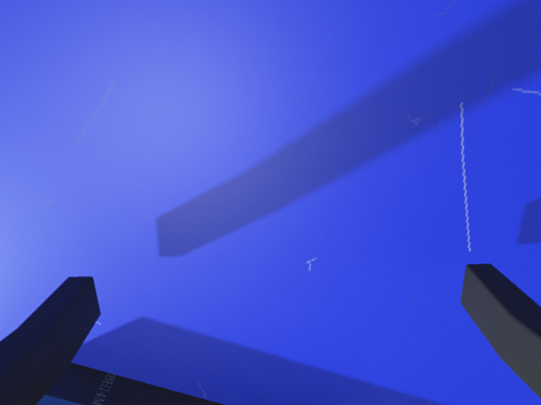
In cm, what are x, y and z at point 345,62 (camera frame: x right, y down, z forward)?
(2.0, -3.7, 11.3)

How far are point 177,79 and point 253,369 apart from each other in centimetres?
9.7

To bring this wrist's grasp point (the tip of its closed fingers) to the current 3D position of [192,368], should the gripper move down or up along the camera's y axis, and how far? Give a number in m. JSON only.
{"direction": "down", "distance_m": 0.032}

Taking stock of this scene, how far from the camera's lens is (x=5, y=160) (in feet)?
0.398

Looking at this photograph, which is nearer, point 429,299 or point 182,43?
point 182,43

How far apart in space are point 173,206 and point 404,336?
86 millimetres

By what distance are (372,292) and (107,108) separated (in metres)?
0.096

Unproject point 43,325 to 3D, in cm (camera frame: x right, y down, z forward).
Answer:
(-5.1, 2.7, 9.6)

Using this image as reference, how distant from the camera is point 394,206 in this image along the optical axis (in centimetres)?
12.6

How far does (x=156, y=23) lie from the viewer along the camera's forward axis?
110 mm

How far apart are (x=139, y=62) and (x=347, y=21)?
0.055 metres

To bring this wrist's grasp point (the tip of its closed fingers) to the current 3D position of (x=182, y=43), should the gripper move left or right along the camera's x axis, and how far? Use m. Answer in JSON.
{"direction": "left", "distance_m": 0.025}

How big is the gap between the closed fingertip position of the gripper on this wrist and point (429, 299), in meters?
0.053

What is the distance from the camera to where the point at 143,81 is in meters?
0.114

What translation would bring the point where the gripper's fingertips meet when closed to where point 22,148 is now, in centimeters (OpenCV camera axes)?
(-7.2, -3.9, 0.3)

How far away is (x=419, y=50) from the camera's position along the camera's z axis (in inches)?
4.41

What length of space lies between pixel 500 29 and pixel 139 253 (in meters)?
0.118

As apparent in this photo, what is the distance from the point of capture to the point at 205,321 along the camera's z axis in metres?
0.139

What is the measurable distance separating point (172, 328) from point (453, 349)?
3.67 inches

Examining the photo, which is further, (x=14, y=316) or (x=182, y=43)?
(x=14, y=316)

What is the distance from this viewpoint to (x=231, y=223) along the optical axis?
0.128 metres

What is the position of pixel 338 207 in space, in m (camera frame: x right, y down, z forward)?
(0.020, 0.002, 0.126)

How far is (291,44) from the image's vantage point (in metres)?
0.111

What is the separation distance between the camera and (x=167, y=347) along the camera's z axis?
0.142 metres

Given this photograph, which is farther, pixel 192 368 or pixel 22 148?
pixel 192 368
